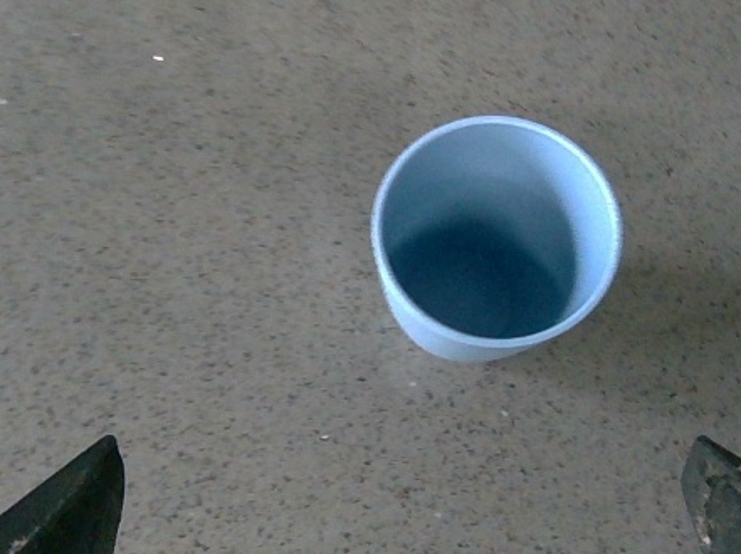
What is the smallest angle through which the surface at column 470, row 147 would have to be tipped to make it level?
85 deg
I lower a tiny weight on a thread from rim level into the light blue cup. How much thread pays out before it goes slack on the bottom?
103 mm
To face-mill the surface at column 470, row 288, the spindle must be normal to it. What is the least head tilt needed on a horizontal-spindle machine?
88 deg
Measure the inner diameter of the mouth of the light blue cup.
74 mm
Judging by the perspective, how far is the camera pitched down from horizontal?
71 deg
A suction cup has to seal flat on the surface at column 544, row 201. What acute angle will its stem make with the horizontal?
6 deg
